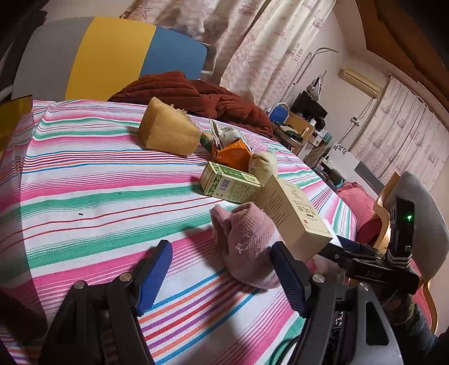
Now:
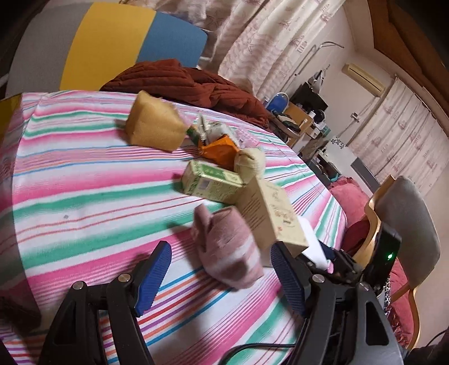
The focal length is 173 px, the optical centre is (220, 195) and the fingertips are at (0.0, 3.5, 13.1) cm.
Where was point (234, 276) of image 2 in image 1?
[261, 276]
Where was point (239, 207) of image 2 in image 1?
[259, 207]
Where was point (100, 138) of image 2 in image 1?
[113, 142]
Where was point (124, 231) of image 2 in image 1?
[145, 230]
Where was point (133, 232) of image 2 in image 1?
[154, 231]
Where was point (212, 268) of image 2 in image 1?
[236, 269]
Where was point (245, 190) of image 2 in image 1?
[264, 190]
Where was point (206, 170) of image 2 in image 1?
[225, 171]
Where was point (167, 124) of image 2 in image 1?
[182, 128]
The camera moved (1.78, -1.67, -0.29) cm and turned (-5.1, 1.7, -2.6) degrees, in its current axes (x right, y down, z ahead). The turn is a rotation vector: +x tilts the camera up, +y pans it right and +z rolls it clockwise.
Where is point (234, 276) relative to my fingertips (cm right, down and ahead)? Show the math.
Same point in image 1: (261, 276)
Lens distortion: too large to triangulate
Depth by eye ~ 12.6 cm
Right of the camera ~ 1.1 cm
Down from the camera ~ 6.5 cm
Offset = (right, down, depth) - fingertips = (1.1, 6.5, 12.6) - (0.0, 3.5, 13.1) = (1.1, 3.0, -0.5) cm
Between the fingers? no
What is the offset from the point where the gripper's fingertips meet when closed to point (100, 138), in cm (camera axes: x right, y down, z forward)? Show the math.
Same point in image 1: (113, 142)
Lens distortion: too large to triangulate
Depth by eye ~ 18.2 cm
Right of the camera ~ -16.2 cm
Down from the camera ~ -7.7 cm
Offset = (right, down, depth) - fingertips = (-16.2, -7.7, 18.2) - (0.0, 3.5, 13.1) = (-16.2, -11.2, 5.1) cm
Between the fingers? no
